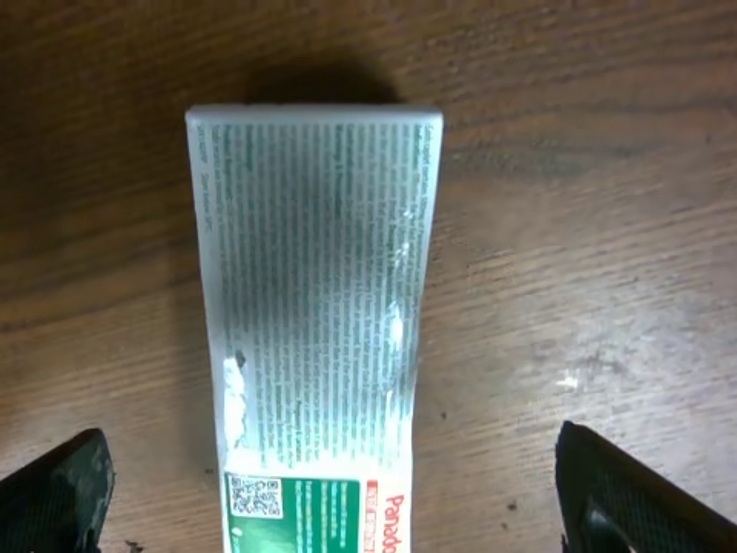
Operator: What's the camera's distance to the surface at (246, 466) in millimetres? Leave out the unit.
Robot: 121
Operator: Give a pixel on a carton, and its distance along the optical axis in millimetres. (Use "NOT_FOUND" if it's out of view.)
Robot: (312, 277), 105 mm
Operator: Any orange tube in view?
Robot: no
